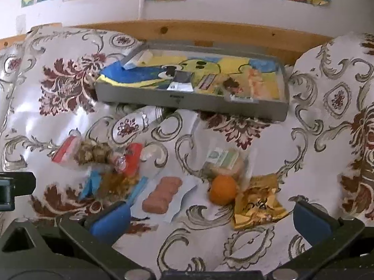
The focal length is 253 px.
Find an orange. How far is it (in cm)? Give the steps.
Position in the image: (224, 188)
Opposite edges: (218, 205), (228, 175)
Apparent size = √((228 - 218)² + (205 - 175)²) = 32 px
True size ≈ 3.8 cm
Distance = focal length · true size / apparent size = 253 · 3.8 / 32 = 30.0 cm
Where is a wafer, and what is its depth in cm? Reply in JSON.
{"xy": [162, 195], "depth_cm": 29.9}
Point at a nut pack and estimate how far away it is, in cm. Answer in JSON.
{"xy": [97, 154], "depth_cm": 33.5}
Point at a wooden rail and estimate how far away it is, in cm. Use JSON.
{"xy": [209, 31], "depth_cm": 60.1}
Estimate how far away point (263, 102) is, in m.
0.38
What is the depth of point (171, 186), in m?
0.31
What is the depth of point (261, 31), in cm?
58.1
